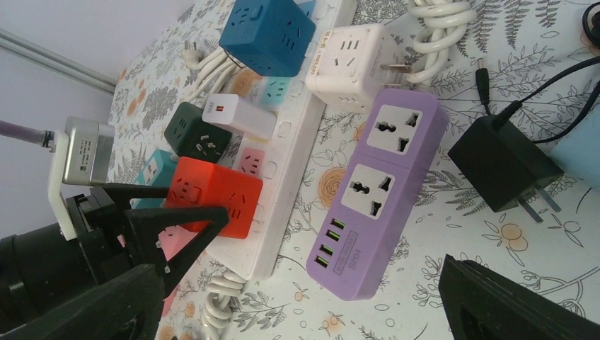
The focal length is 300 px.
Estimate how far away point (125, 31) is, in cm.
64.7
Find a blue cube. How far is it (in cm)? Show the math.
Location: (269, 27)
Edge pixels: (228, 18), (306, 49)
Size in the image = √((306 - 228)² + (49 - 18)²) = 84 px
Actual size ≈ 8.0 cm
Distance = focal length × actual size / size in the image = 300 × 8.0 / 84 = 28.6 cm
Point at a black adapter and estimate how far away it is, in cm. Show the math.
Location: (505, 166)
Edge pixels: (484, 199), (535, 146)
Size in the image = √((535 - 484)² + (199 - 146)²) = 74 px
Actual size ≈ 4.0 cm
Distance = focal length × actual size / size in the image = 300 × 4.0 / 74 = 16.2 cm
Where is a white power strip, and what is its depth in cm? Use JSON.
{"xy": [246, 255], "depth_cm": 28.5}
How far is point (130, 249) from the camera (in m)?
0.200
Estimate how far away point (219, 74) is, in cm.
40.7
